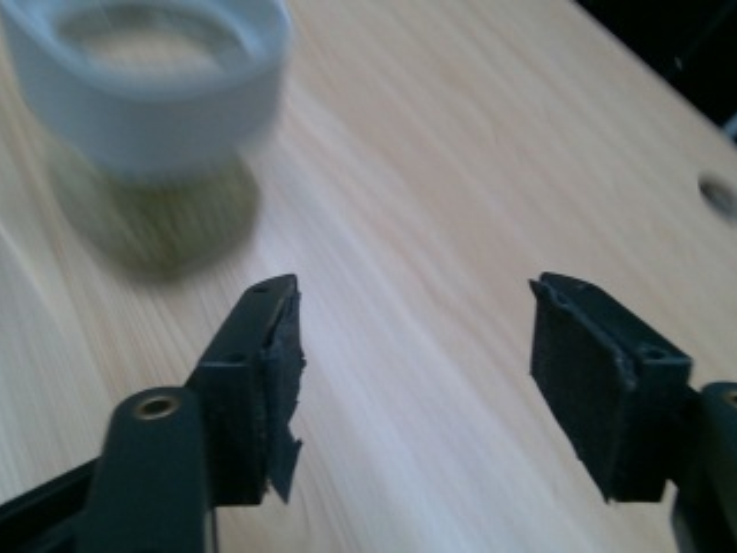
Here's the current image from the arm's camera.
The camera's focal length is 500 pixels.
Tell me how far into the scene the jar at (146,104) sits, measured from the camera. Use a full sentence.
The camera sees the jar at (146,104) at a depth of 141 millimeters.
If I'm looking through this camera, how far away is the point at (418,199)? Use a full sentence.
The range from the camera to the point at (418,199) is 289 millimeters.
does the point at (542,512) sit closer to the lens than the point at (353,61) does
yes
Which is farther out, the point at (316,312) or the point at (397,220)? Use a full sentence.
Measured from the camera, the farther of the point at (316,312) and the point at (397,220) is the point at (397,220).
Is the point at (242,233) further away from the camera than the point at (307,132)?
no
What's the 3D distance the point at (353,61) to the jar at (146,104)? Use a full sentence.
The real-world distance between the point at (353,61) and the jar at (146,104) is approximately 231 millimeters.
